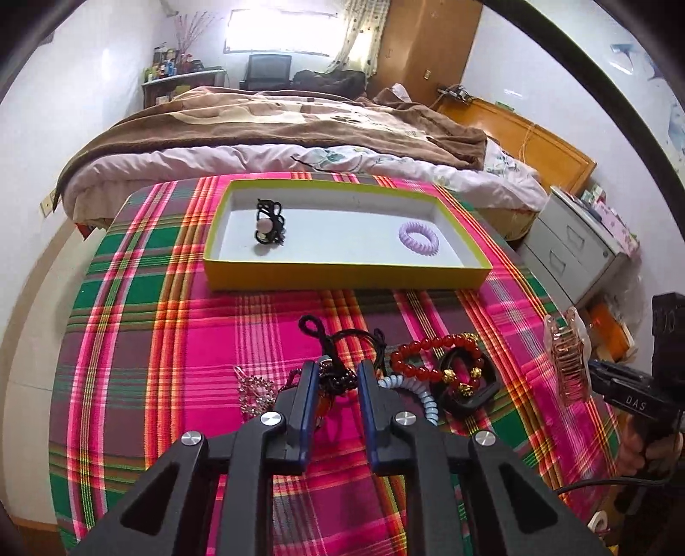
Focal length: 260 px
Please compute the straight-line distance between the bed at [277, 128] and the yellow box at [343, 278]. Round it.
About 75 centimeters, straight-line.
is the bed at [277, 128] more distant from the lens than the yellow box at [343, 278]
yep
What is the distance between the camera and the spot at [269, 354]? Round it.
18 centimeters or so.
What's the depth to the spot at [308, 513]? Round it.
The spot at [308, 513] sits about 11 centimeters away.
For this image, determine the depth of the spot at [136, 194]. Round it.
It's 28 centimeters away.
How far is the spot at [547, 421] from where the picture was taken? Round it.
Roughly 17 centimeters.
